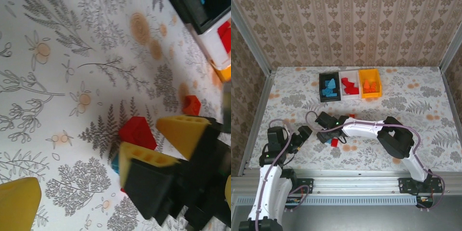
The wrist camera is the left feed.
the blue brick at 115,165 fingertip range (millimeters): 123
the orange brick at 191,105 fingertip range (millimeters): 267
